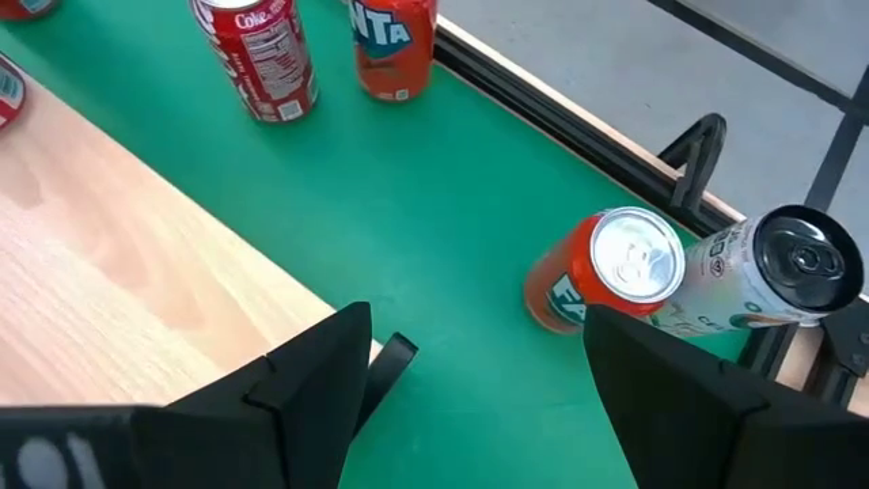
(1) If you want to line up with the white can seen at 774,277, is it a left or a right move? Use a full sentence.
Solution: In the photo, the white can seen at 774,277 is found to the right of the gripper.
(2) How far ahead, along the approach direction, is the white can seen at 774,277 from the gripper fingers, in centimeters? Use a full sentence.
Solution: Along the gripper's pointing direction, the white can seen at 774,277 lies ahead of the fingertips by 9.6 centimeters.
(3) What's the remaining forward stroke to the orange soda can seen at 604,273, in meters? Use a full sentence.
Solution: Counting only the direction the gripper points, the orange soda can seen at 604,273 is ahead of the jaw tips by 0.122 meters.
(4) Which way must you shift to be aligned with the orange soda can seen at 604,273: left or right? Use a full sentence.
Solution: Relative to the gripper, the orange soda can seen at 604,273 is on the right.
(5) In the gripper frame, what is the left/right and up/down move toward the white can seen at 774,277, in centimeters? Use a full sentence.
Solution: The sideways and vertical offset from the gripper's axis to the white can seen at 774,277 is 14.9 centimeters to the right and 3.1 centimeters down.
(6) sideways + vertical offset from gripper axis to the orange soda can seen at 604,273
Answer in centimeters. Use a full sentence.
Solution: In the gripper's own frame, pointing the fingers straight at the orange soda can seen at 604,273 calls for a shift of 7.8 centimeters to the right and 4.1 centimeters down.
